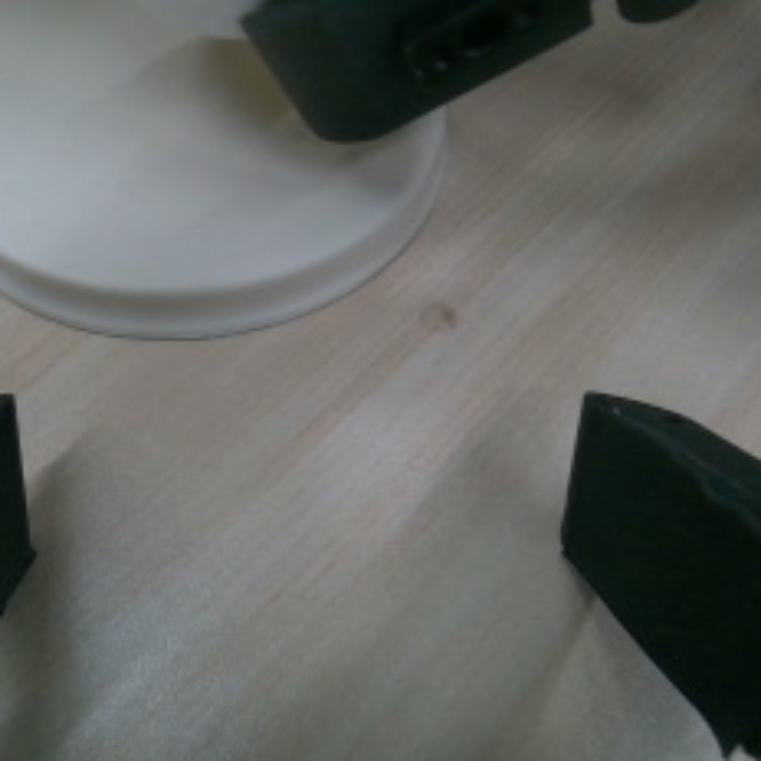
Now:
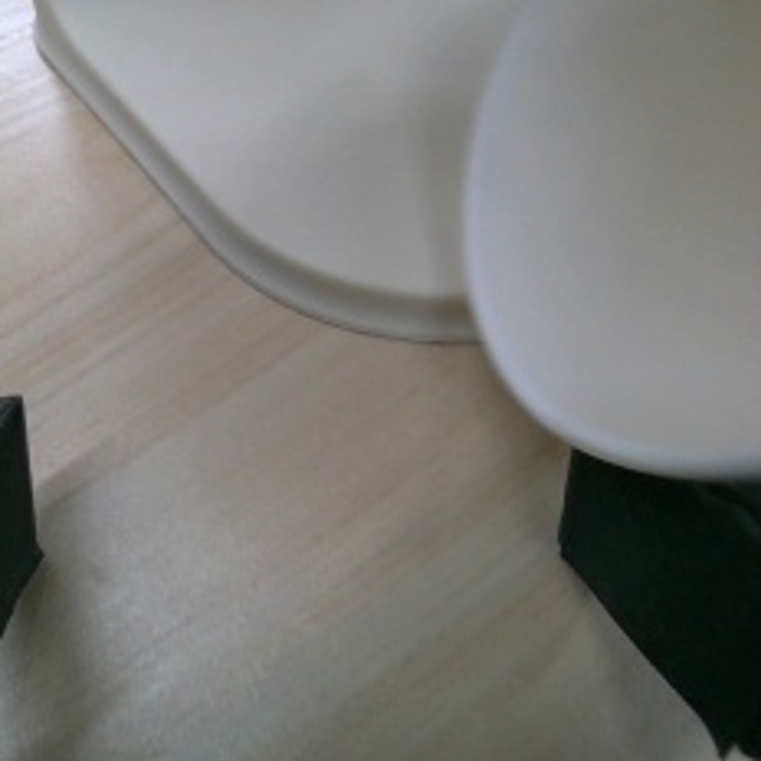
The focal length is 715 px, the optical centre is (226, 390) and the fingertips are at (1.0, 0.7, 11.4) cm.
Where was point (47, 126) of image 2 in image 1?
out of view
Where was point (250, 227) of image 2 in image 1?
[10, 253]
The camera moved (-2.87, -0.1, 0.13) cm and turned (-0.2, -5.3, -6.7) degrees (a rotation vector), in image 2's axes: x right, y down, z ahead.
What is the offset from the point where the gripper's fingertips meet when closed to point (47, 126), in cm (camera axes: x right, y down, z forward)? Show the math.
Match in image 1: out of view, so can't triangulate
Depth ≈ 15.1 cm
Right of the camera = (x - centre x) · depth / focal length = (47 - 226) · 15.1 / 715 = -3.8 cm
Down from the camera = (y - centre y) · depth / focal length = (126 - 390) · 15.1 / 715 = -5.6 cm
Offset = (right, down, depth) - fingertips = (-3.8, -5.6, 15.1) - (1.0, 0.7, 11.4) = (-4.8, -6.3, 3.7) cm
Would the fingertips close on that exact spot? no
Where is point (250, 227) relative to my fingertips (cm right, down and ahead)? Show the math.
Match in image 1: (10, 253)
Lens distortion: small
Corrected for the turn = (10, 253) rotated by (0.2, 5.3, 6.7) degrees = (97, 234)
Shift in x = 97 - 250 = -153 px
Pixels from centre = 97 - 226 = -129 px
Depth = (focal length · move right - pixels from centre · move ahead) / shift = (715 · (-2.87) - (-129) · 0.13) / (-153) = (-2052.05 - (-16.77)) / (-153) = -2035.28 / (-153) = 13.3 cm
Right of the camera = (x - centre x) · depth / focal length = (250 - 226) · 13.3 / 715 = 0.4 cm
Down from the camera = (y - centre y) · depth / focal length = (227 - 390) · 13.3 / 715 = -3.0 cm
Offset = (right, down, depth) - fingertips = (0.4, -3.0, 13.3) - (1.0, 0.7, 11.4) = (-0.6, -3.7, 1.9) cm
Would the fingertips close on that exact spot? no
